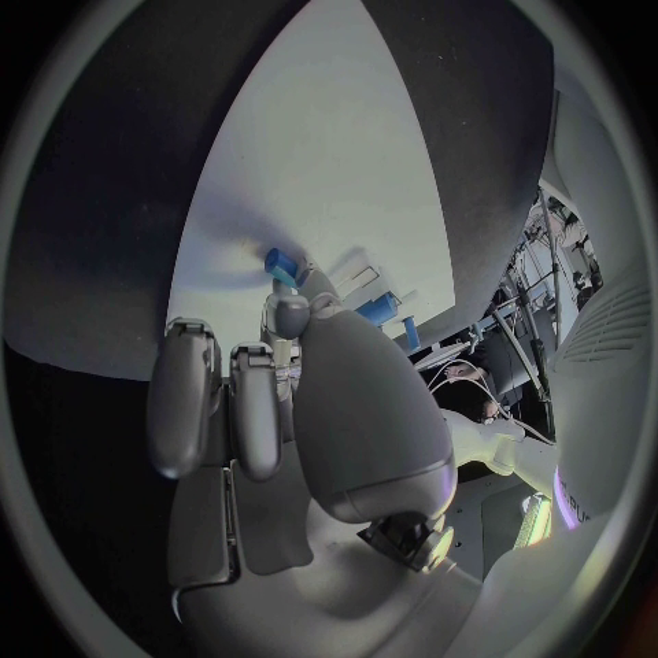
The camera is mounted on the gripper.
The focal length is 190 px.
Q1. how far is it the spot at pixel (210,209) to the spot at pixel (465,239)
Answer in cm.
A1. ~22.6 cm

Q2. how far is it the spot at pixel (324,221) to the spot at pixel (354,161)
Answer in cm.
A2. ~3.6 cm

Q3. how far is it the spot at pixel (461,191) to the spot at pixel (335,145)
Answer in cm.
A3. ~10.7 cm

